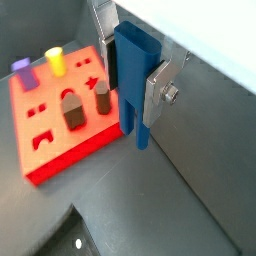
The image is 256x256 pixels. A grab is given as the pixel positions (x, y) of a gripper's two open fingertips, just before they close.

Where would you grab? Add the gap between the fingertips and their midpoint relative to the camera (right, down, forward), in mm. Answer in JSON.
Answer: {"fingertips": [[59, 120], [87, 107]], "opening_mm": 62, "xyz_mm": [-108, -23, 331]}

